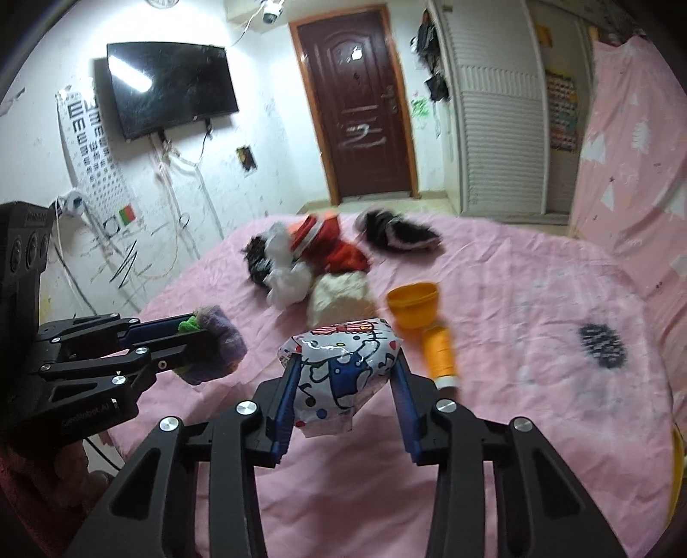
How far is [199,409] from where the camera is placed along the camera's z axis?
0.160 meters

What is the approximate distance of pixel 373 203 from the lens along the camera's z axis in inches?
97.99

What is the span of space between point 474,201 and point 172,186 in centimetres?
200.9

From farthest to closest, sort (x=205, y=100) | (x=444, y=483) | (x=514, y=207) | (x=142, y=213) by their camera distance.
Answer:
(x=514, y=207), (x=205, y=100), (x=142, y=213), (x=444, y=483)

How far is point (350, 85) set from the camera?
6.109 feet

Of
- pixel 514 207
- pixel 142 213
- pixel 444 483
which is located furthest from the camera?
pixel 514 207

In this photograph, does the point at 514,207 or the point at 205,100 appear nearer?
the point at 205,100

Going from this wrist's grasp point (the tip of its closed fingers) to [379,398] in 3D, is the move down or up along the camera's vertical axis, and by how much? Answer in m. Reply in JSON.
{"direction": "down", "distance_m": 0.027}

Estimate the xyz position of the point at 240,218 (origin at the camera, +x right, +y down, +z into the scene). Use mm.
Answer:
(-697, -499, 1609)

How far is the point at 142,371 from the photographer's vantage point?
0.304 feet

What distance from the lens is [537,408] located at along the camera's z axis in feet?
0.371

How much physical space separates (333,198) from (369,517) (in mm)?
2714

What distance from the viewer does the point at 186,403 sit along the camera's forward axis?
0.542 ft

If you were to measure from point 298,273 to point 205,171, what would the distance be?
1.460 meters

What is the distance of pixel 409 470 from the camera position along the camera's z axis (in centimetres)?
10.9

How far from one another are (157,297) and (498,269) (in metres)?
0.427

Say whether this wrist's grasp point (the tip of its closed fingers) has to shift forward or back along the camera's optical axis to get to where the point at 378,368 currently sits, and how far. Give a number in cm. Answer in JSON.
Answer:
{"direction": "back", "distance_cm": 2.7}

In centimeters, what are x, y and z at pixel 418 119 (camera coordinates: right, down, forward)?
(66.1, -157.1, 193.8)

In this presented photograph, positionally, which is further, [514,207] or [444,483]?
[514,207]

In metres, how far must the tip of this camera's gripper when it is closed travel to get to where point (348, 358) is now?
0.030

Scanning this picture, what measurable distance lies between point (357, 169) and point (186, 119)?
69.63 inches

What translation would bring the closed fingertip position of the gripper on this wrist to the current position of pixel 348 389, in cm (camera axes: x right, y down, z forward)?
(0.0, 0.1, -3.2)

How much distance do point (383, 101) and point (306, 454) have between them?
2.596 meters

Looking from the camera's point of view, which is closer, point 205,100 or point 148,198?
point 148,198

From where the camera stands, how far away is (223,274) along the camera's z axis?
31.7 cm

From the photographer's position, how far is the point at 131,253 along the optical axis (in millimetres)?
833

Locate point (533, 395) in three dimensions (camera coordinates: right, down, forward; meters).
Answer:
(0.116, 0.063, 0.122)
